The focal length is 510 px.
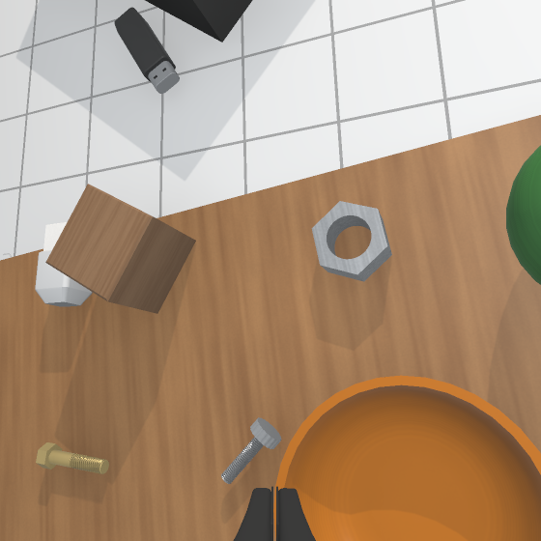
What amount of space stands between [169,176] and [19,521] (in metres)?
0.169

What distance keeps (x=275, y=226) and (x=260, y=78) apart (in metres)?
0.073

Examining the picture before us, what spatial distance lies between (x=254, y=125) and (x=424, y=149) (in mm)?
76

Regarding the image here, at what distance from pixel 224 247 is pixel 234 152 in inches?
1.77

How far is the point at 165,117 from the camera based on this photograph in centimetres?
25.0

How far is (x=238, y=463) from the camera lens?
0.631 ft

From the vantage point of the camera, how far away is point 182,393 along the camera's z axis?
21.5cm

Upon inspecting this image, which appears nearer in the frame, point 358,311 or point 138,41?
point 358,311

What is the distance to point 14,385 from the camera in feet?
0.805

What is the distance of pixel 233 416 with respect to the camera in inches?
8.06

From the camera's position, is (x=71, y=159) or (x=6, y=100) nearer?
(x=71, y=159)

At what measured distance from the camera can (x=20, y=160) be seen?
0.277 metres

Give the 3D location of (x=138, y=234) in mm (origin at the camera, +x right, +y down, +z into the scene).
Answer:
(-50, -14, 194)

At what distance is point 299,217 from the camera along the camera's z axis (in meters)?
0.213

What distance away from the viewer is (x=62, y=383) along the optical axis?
0.236m

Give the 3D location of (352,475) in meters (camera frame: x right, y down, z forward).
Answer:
(0.029, 0.072, 0.181)

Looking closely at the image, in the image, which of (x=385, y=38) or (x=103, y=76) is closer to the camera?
(x=385, y=38)
